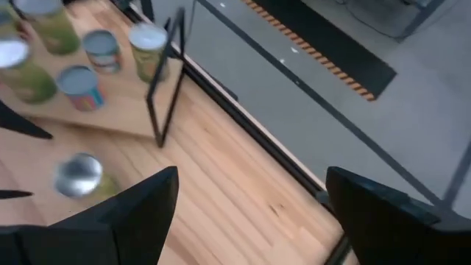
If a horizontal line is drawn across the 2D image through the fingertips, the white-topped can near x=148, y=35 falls above it.
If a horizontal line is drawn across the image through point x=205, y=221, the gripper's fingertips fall above it.
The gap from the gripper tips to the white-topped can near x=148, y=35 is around 16.2 in.
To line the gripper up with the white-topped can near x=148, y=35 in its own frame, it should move 6.5 in left and 2.8 in up.
